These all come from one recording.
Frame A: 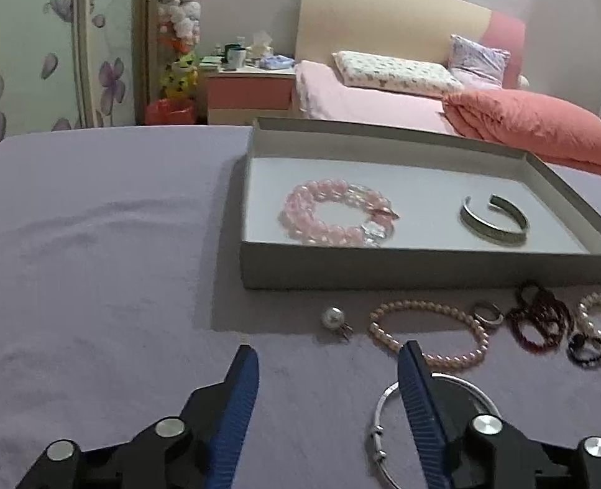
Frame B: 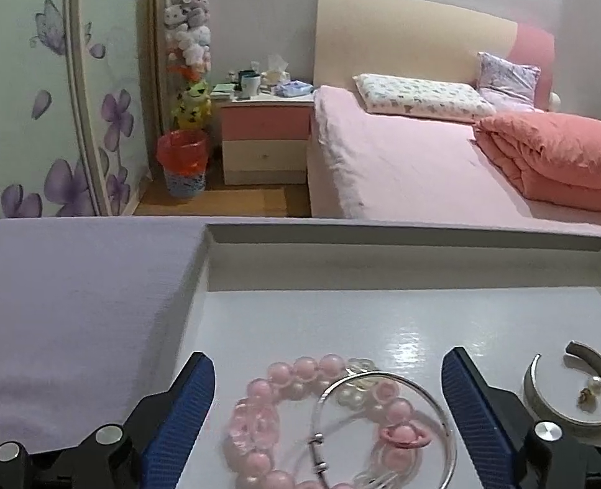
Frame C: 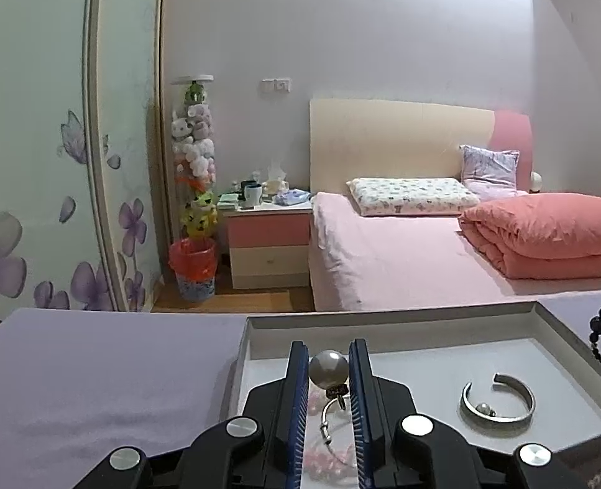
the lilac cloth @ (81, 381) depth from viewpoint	31.4 cm
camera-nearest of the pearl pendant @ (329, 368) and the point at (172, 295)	the pearl pendant @ (329, 368)
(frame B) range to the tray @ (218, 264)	24.7 cm
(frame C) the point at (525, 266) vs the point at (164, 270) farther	the point at (164, 270)
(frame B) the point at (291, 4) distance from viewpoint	175.6 cm
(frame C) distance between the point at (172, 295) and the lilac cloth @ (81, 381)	181.5 cm
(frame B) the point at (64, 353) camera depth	19.2 cm
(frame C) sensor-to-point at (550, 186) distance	234.4 cm
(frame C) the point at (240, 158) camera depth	222.1 cm
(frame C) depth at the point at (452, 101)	215.5 cm
